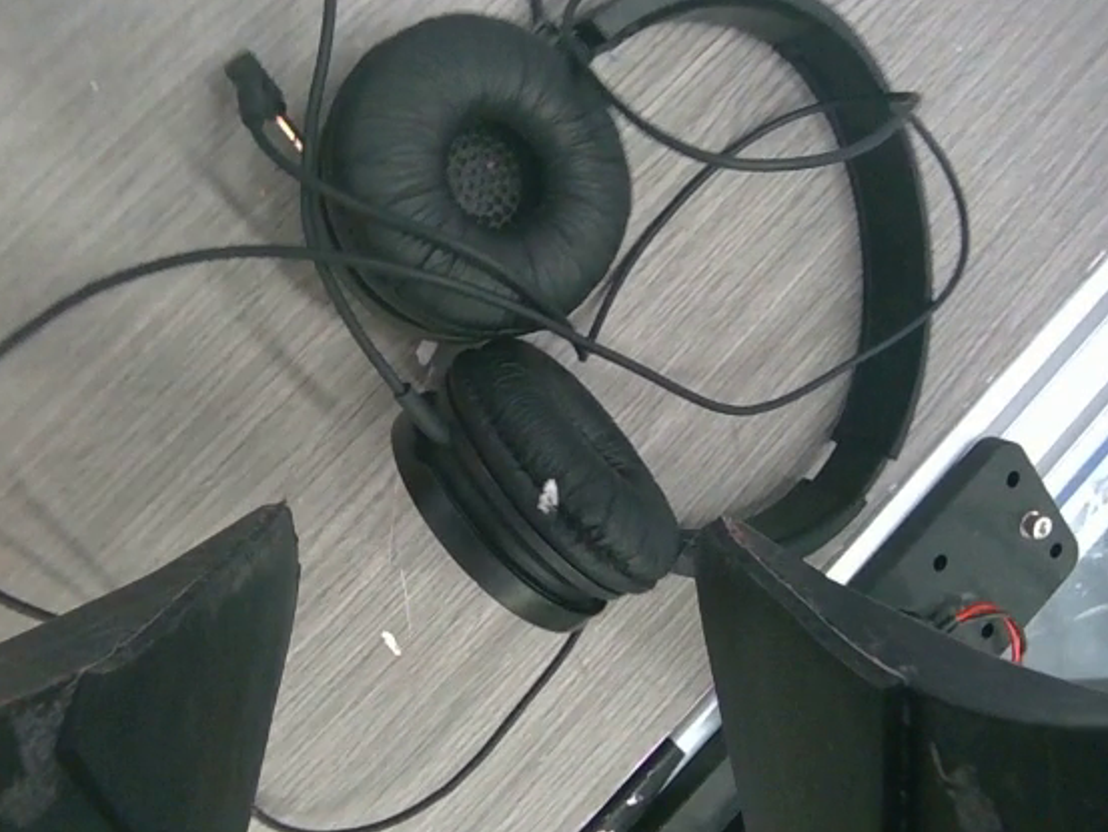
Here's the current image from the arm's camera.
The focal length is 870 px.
Q: Could you estimate how far the ear cup at pixel x=537, y=426 is from the camera? Use centimetres.
A: 17.7
Q: How long is the ear cup at pixel x=537, y=426, measured along its longest visible side? Use centimetres.
A: 6.1
Q: Please report the distance between the lens and the black headphones at pixel x=471, y=131. Use centimetres.
A: 17.4
